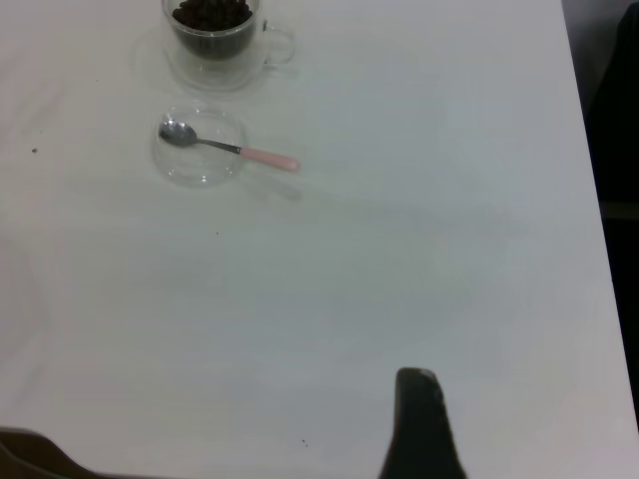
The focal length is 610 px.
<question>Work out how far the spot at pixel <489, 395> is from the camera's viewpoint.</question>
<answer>About 465 millimetres.</answer>
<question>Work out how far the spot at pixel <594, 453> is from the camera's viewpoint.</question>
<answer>About 449 millimetres.</answer>
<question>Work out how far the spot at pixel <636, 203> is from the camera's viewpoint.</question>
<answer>About 807 millimetres.</answer>
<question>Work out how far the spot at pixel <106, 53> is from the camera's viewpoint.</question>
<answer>About 603 millimetres.</answer>
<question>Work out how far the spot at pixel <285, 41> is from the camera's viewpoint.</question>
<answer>About 625 millimetres.</answer>
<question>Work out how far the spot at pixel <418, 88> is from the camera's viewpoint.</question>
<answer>About 606 millimetres.</answer>
